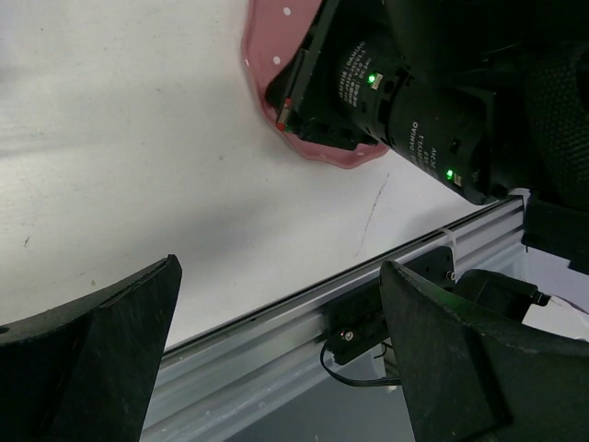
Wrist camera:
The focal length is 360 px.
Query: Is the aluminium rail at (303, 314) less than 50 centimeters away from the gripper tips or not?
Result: yes
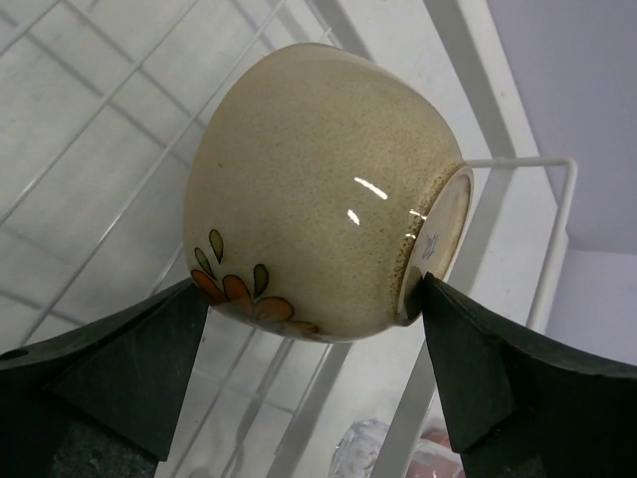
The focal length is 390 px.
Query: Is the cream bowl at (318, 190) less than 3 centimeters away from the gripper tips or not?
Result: no
